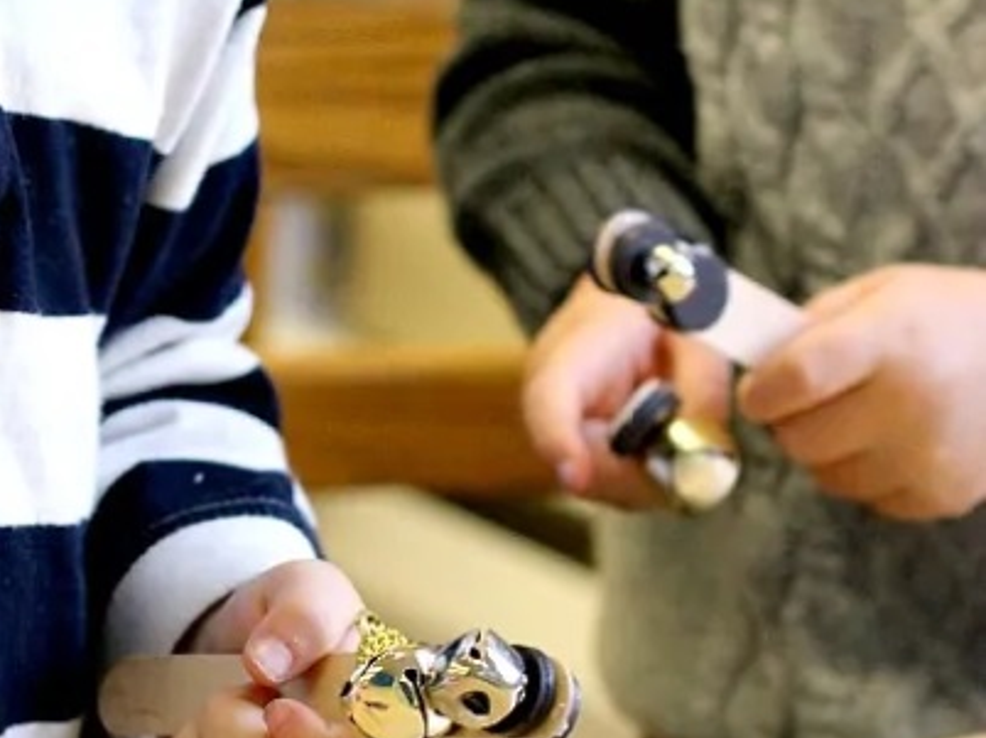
camera to the wooden chair at pixel (x=342, y=388) distance pls
[metres]

1.95 m

camera to the striped sleeve cuff at pixel (x=190, y=594) distance pls
[metres]

1.34 m

Find the depth of the shirt sleeve at pixel (x=192, y=388). [metres]

1.40 m

Between the surface at (x=550, y=256) and the silver jingle bell at pixel (x=479, y=680), how far is it in metres?

0.47 m

What's the range from the camera to the silver jingle bell at pixel (x=479, y=680) in metres?

1.14 m

